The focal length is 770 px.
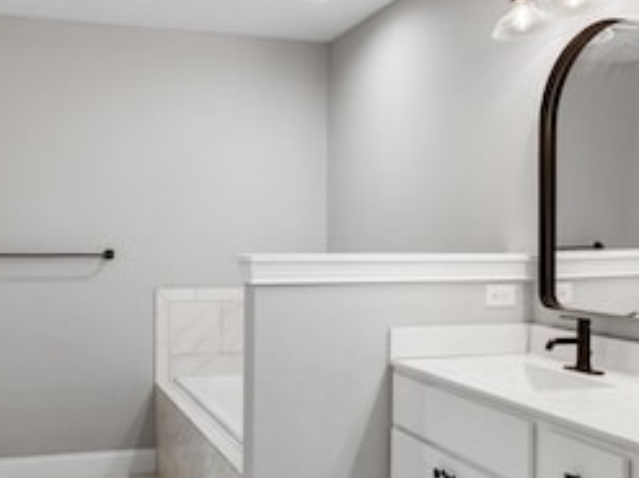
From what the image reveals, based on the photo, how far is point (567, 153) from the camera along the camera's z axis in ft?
8.44

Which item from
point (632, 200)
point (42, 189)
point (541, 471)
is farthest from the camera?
point (42, 189)

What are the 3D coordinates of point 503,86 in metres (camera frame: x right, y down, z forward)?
(0.66, -0.55, 2.90)

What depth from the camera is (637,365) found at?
2258 mm

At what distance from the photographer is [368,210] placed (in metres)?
3.95

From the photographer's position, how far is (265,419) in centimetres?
237

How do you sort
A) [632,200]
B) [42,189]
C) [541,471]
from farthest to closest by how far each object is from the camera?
1. [42,189]
2. [632,200]
3. [541,471]

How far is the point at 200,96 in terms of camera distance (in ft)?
13.9

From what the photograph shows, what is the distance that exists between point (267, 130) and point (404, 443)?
7.85 feet

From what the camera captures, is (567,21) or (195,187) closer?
(567,21)

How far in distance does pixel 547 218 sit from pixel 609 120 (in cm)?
40

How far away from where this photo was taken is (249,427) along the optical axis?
2.36 meters

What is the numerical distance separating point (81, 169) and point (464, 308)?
230cm

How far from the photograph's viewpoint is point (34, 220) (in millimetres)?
3913

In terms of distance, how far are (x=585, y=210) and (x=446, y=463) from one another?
90 cm

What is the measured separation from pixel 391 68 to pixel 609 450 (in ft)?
8.13

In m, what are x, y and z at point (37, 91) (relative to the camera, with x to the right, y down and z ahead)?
(-1.47, -0.76, 3.91)

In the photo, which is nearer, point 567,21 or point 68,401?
point 567,21

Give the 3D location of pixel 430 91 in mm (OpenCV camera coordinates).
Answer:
(463, -628, 3373)

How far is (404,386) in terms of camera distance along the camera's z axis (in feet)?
7.92

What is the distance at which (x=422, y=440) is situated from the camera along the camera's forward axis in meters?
2.32

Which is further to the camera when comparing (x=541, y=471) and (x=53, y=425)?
(x=53, y=425)

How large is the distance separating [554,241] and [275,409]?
1071mm
